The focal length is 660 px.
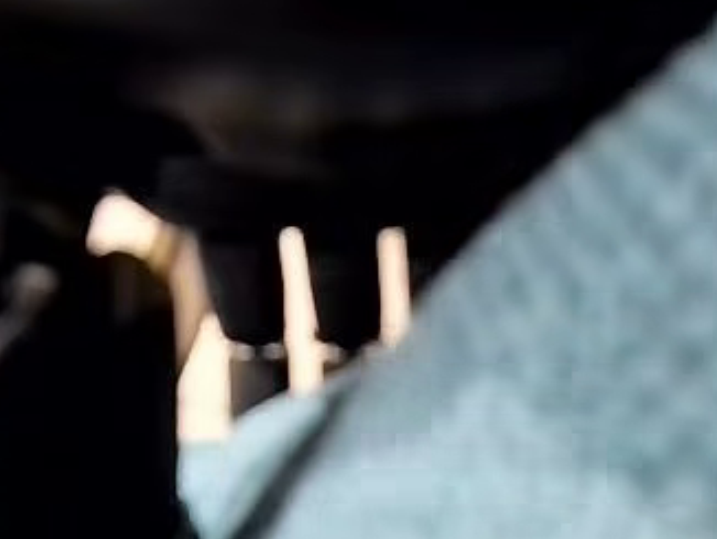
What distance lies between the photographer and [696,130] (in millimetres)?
58

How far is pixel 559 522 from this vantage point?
0.060 m

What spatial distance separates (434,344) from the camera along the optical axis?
0.250 feet

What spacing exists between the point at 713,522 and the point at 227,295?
86 mm

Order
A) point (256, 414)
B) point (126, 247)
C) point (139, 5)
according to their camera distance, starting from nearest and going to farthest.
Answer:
point (139, 5)
point (126, 247)
point (256, 414)

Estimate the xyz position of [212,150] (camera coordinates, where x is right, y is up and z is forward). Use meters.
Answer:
(-0.013, 0.011, 0.065)

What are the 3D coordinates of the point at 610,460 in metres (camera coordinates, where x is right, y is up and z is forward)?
(0.024, -0.018, 0.058)

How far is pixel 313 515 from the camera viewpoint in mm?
78

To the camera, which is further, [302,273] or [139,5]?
[302,273]

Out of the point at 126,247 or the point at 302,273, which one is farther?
the point at 302,273

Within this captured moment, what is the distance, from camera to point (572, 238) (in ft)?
0.215

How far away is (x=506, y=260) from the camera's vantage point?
71mm

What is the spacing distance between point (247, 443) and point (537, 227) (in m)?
0.065

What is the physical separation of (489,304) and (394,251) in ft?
0.183

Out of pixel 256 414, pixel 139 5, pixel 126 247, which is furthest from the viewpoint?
pixel 256 414

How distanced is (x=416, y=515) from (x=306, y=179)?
0.037 m

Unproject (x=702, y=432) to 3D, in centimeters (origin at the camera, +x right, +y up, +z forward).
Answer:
(2.9, -1.4, 5.2)

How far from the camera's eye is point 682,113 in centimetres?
5.9

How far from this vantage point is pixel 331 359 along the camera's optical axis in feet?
0.442

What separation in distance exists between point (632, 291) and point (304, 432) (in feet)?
0.176

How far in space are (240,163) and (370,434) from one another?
3.5 centimetres

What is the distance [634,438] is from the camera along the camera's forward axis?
0.187 feet

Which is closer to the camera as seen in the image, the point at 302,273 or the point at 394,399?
the point at 394,399
